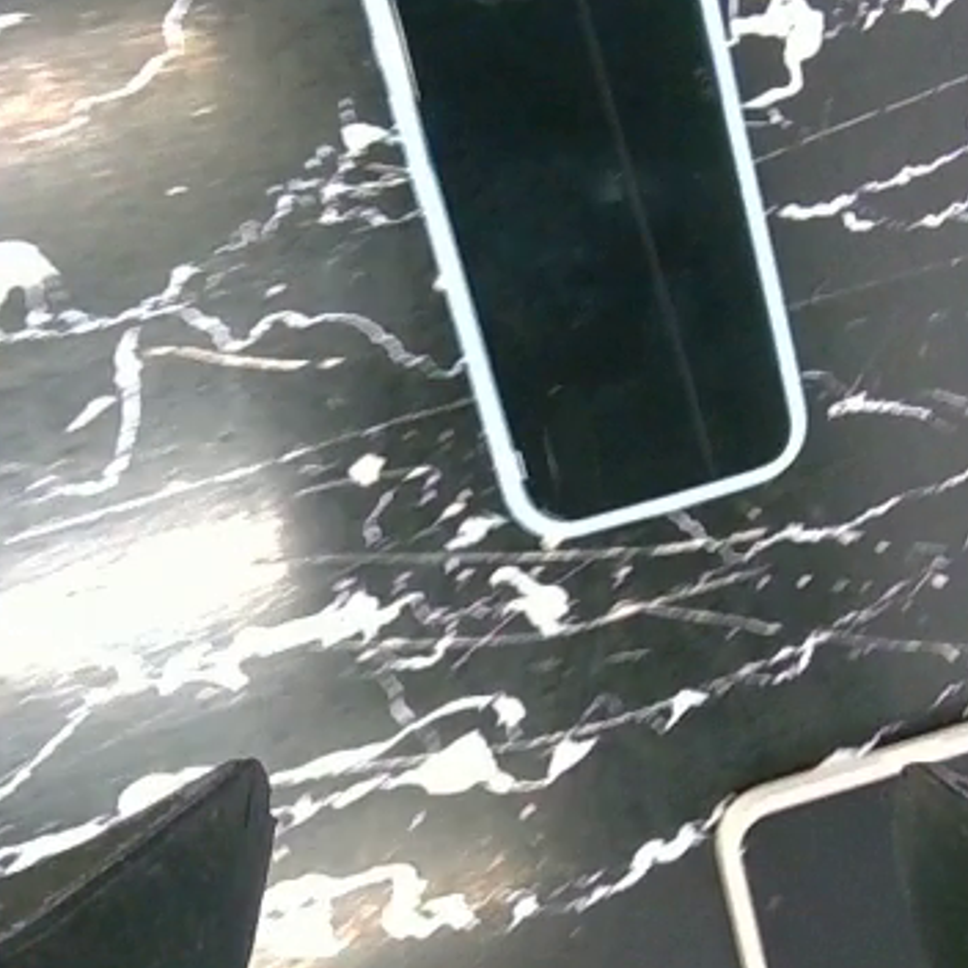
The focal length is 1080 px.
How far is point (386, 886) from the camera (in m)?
0.29
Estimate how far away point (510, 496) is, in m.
0.26
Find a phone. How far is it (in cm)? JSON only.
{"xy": [565, 100], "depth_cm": 24.4}
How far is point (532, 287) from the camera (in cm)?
25.2
